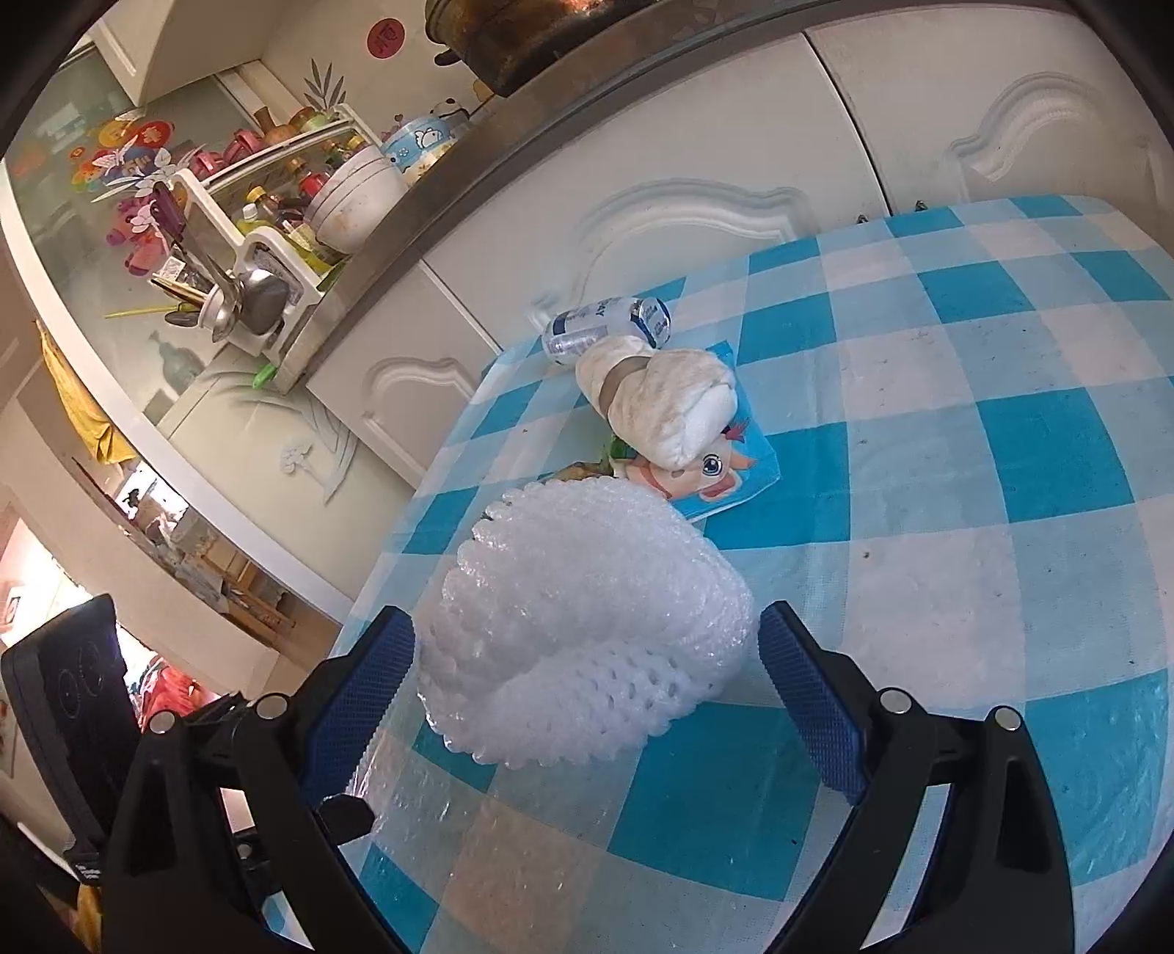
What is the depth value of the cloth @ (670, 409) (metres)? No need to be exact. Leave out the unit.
0.15
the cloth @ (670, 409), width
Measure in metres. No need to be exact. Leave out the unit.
0.05
